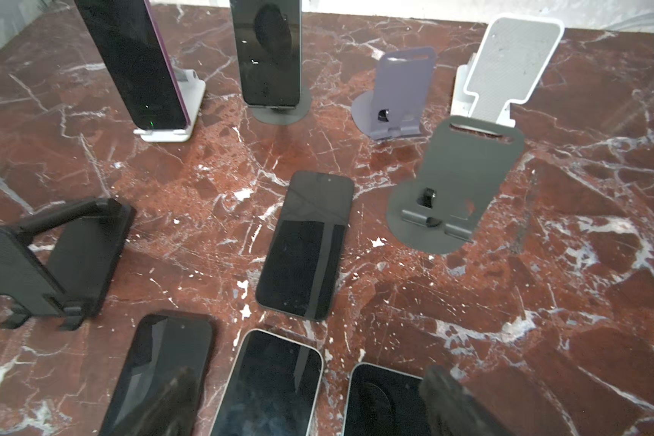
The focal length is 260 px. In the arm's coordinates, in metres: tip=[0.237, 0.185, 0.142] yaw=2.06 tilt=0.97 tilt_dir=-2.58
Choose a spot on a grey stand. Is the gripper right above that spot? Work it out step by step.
Grey stand: at (438, 205)
Going straight down, the gripper lands at: (320, 378)
Offset right in the picture ≈ 0.105 m
Offset up in the picture ≈ 0.119 m
Picture right, in the arm's axes = (cos(yaw), sin(yaw)) = (cos(2.06), sin(2.06)) = (-0.470, 0.883)
Picture up, in the arm's axes = (-sin(yaw), cos(yaw)) = (-0.883, -0.470)
Move = offset right × picture right + offset up × picture up = 0.105 × (-0.470, 0.883) + 0.119 × (-0.883, -0.470) = (-0.154, 0.037) m
Target = tip + move = (0.237, 0.185) + (-0.154, 0.037) = (0.083, 0.222) m
Distance to move = √((-0.154)² + 0.037²) = 0.158 m
Lined up (within 0.02 m)? 0.158 ≥ 0.02, so no
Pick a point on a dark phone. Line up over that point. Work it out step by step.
Dark phone: at (119, 22)
Going straight down, the gripper lands at: (320, 378)
Offset right in the picture ≈ -0.182 m
Offset up in the picture ≈ 0.288 m
Picture right, in the arm's axes = (cos(yaw), sin(yaw)) = (cos(2.06), sin(2.06)) = (-0.470, 0.883)
Picture up, in the arm's axes = (-sin(yaw), cos(yaw)) = (-0.883, -0.470)
Move = offset right × picture right + offset up × picture up = -0.182 × (-0.470, 0.883) + 0.288 × (-0.883, -0.470) = (-0.169, -0.296) m
Target = tip + move = (0.237, 0.185) + (-0.169, -0.296) = (0.068, -0.111) m
Distance to move = √((-0.169)² + (-0.296)²) = 0.341 m
Lined up to begin with (within 0.02 m)? 0.341 ≥ 0.02, so no
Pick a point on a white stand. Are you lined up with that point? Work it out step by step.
White stand: at (192, 86)
Going straight down, the gripper lands at: (320, 378)
Offset right in the picture ≈ -0.171 m
Offset up in the picture ≈ 0.345 m
Picture right, in the arm's axes = (cos(yaw), sin(yaw)) = (cos(2.06), sin(2.06)) = (-0.470, 0.883)
Picture up, in the arm's axes = (-sin(yaw), cos(yaw)) = (-0.883, -0.470)
Move = offset right × picture right + offset up × picture up = -0.171 × (-0.470, 0.883) + 0.345 × (-0.883, -0.470) = (-0.224, -0.313) m
Target = tip + move = (0.237, 0.185) + (-0.224, -0.313) = (0.013, -0.128) m
Distance to move = √((-0.224)² + (-0.313)²) = 0.385 m
Lined up (within 0.02 m)? 0.385 ≥ 0.02, so no
